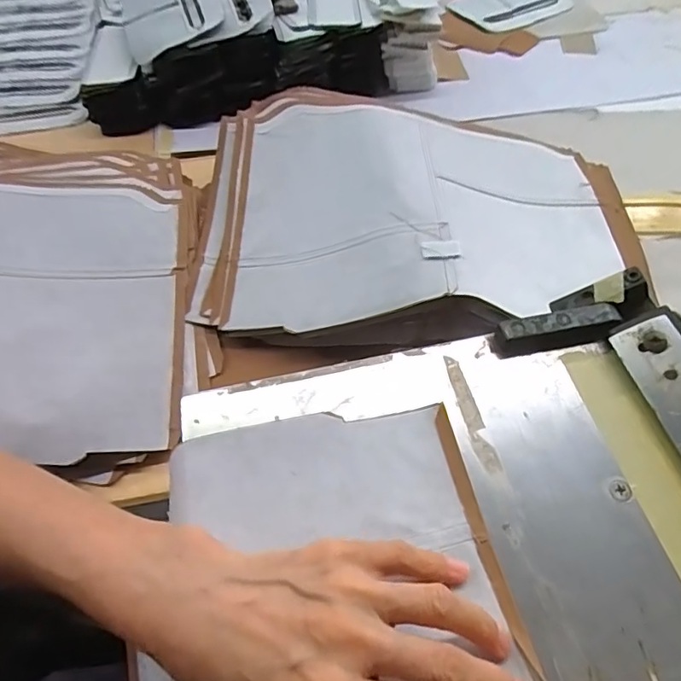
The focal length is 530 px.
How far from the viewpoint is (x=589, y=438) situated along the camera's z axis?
12.27 inches

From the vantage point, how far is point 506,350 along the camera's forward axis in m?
0.34

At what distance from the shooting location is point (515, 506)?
29.0cm

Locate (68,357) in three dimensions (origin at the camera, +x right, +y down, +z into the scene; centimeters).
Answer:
(-23.1, 1.5, 44.7)

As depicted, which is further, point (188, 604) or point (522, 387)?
point (522, 387)

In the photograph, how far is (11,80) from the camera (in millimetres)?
830

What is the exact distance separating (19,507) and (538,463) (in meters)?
0.28

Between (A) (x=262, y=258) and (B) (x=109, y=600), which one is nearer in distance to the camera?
(B) (x=109, y=600)

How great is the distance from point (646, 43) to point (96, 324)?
0.96 meters

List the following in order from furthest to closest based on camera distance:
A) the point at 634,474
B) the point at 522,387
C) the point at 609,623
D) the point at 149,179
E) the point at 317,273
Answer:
the point at 149,179 → the point at 317,273 → the point at 522,387 → the point at 634,474 → the point at 609,623

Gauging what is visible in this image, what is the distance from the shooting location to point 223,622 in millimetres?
220

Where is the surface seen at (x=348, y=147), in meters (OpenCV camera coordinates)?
(0.009, -0.216, 0.589)

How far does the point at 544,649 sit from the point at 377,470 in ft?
0.39

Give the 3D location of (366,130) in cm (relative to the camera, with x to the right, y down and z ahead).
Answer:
(2.9, -23.6, 59.3)

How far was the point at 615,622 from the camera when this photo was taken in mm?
259

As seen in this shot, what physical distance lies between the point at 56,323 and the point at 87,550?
28.0 cm

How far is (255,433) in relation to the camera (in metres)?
0.31

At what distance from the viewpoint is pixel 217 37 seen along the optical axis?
682 millimetres

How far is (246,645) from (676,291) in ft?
1.71

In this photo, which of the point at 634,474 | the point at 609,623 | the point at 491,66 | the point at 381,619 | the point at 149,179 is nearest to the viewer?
the point at 381,619

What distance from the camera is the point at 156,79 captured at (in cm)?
71.1

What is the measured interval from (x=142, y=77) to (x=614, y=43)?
0.75 meters

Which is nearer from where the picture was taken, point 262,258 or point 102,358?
point 102,358
